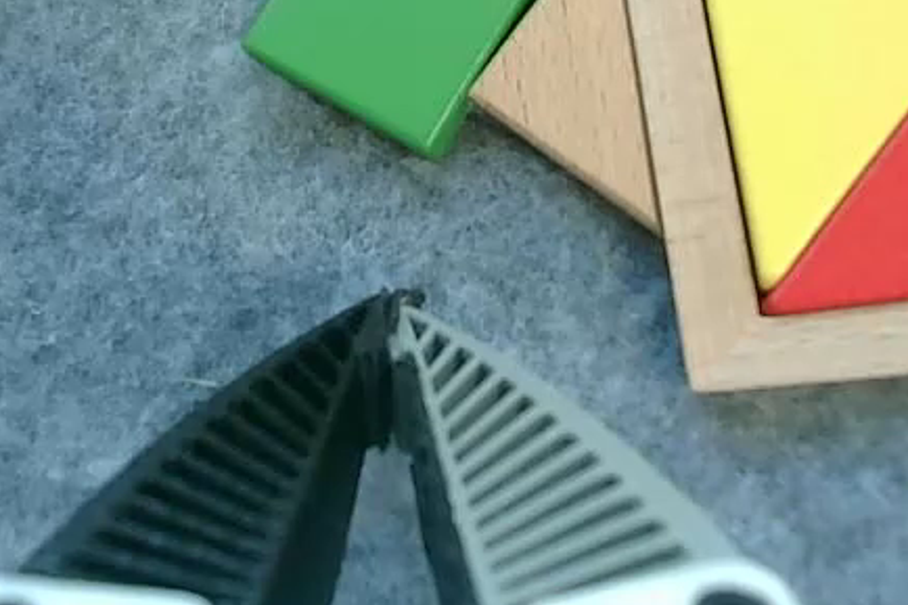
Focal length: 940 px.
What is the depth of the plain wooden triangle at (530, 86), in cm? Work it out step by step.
Real span ≈ 2.4 cm
Endpoints: (471, 96), (634, 70)
Span in pixels = √((634 − 471)² + (96 − 70)²) = 165 px
Distance = focal length × real span / span in pixels = 940 × 2.4 / 165 = 13.7 cm
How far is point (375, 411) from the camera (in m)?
0.12
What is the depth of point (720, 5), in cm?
13.2
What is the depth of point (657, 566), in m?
0.08
